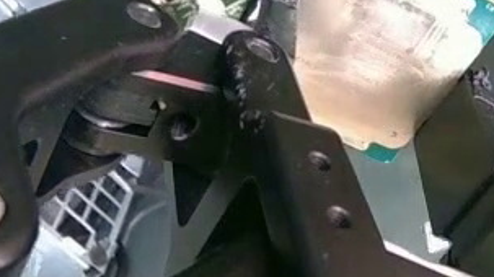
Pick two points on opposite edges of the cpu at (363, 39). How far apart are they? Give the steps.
Actual span ≈ 4.1 cm
Edge pixels: (297, 2), (450, 88)
Span in pixels = √((450 - 297)² + (88 - 2)²) = 176 px
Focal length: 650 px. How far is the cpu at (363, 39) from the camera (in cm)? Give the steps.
Distance = focal length × actual span / span in pixels = 650 × 4.1 / 176 = 15.1 cm
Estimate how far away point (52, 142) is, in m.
0.090
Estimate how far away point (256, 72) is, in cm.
10.5
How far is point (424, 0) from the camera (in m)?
0.139
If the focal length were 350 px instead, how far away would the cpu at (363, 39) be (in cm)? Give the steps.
Distance = focal length × actual span / span in pixels = 350 × 4.1 / 176 = 8.2 cm
